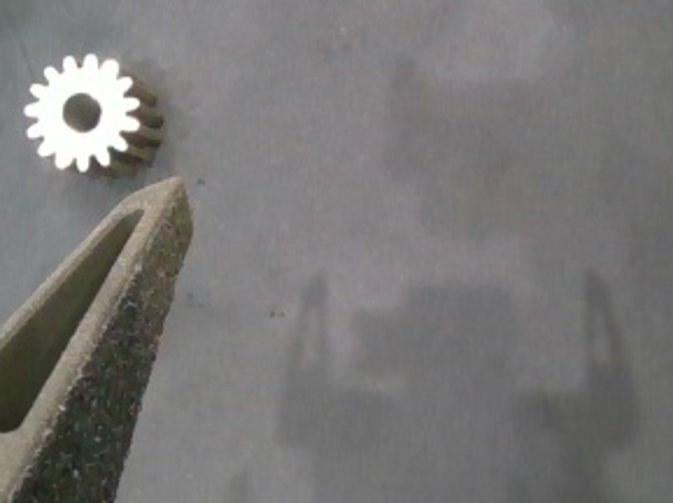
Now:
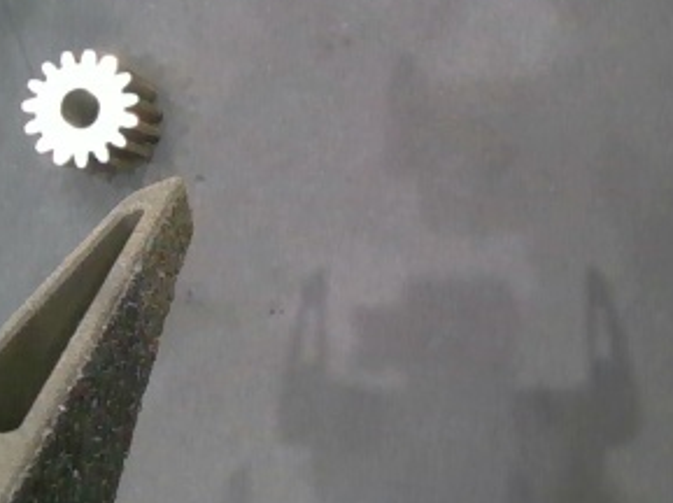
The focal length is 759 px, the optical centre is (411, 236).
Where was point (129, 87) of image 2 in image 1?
[130, 91]
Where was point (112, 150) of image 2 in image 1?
[114, 153]
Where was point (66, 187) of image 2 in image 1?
[68, 191]
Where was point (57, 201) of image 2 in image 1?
[58, 205]
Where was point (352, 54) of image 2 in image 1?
[352, 59]
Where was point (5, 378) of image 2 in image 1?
on the gripper
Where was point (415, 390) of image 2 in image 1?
[415, 392]
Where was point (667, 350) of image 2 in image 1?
[665, 352]
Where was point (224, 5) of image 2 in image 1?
[225, 11]
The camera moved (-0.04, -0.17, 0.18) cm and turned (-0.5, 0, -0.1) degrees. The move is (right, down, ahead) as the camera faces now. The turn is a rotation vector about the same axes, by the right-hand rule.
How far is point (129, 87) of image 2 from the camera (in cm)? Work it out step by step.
Match in image 1: (130, 91)
Lens distortion: small
With the camera's turn undone = (130, 91) rotated by (0.5, 0, 0.1) degrees = (130, 84)
Parallax in y = 84 - 87 = -3 px, too small to triangulate
Estimated depth: about 27.3 cm
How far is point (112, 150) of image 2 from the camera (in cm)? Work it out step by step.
Match in image 1: (114, 153)
Lens distortion: small
With the camera's turn undone = (114, 153) rotated by (0.5, 0, 0.1) degrees = (114, 146)
Parallax in y = 146 - 150 = -4 px, too small to triangulate
Estimated depth: about 27.3 cm
